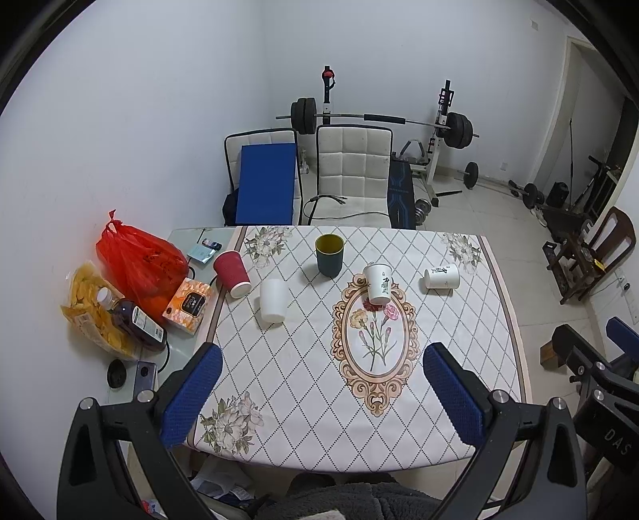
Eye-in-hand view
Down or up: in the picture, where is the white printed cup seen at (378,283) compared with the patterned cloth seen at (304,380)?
up
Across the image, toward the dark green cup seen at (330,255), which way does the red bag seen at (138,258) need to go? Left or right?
right
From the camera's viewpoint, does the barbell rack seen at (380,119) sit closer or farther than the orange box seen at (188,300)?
farther
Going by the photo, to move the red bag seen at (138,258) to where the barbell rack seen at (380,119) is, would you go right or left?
right
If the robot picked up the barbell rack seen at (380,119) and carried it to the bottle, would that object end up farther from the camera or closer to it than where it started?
closer
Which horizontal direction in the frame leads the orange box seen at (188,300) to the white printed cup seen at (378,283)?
right
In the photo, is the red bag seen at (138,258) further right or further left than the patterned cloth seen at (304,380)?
left
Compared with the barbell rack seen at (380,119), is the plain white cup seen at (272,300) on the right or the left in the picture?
left
